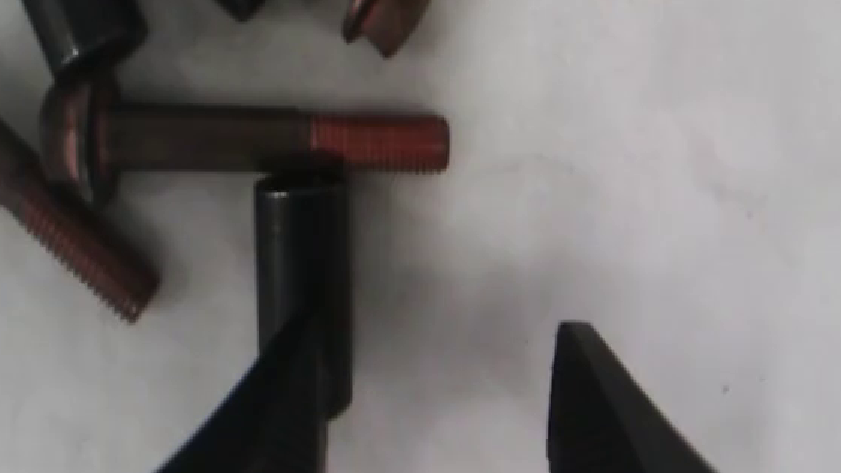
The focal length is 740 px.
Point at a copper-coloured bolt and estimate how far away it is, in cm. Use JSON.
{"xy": [95, 135], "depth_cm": 12.1}
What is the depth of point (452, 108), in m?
0.135
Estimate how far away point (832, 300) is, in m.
0.146
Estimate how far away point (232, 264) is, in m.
0.131
